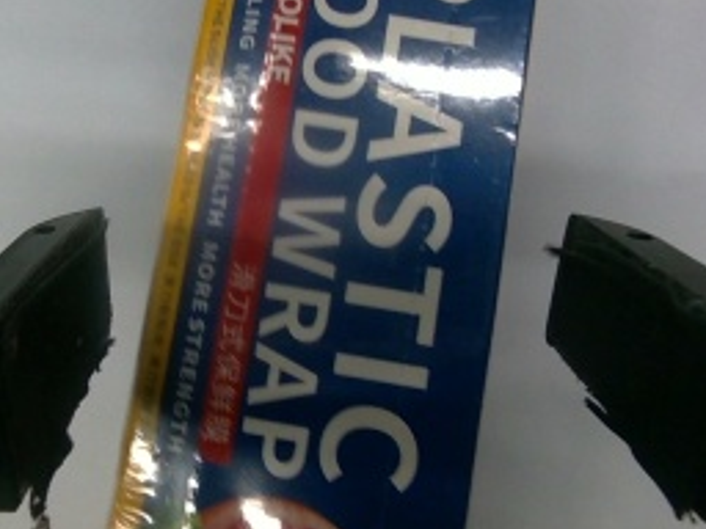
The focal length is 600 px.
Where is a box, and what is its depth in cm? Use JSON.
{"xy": [301, 436], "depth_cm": 8.9}
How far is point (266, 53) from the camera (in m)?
0.10
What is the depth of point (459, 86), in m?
0.09
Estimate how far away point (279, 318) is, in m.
0.09
